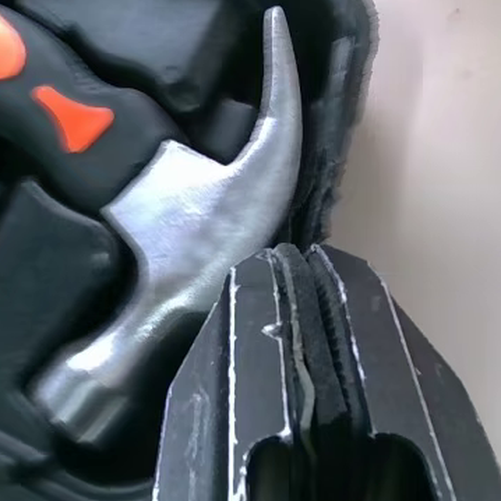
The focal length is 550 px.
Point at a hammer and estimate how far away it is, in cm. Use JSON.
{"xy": [193, 215], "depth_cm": 10.0}
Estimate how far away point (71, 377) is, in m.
0.100
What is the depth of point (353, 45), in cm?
10.6
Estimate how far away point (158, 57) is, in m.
0.113
